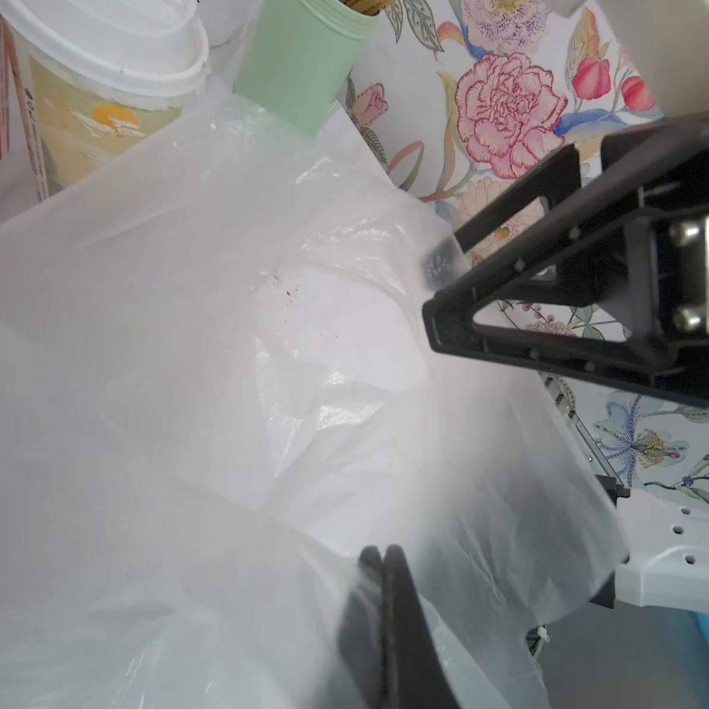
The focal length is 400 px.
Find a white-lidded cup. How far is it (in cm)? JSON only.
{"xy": [107, 60], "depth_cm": 17.7}
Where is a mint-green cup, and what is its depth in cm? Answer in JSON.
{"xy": [308, 40], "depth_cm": 37.7}
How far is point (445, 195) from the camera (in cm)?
61.4
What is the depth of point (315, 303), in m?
0.167
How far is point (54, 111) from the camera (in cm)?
19.8
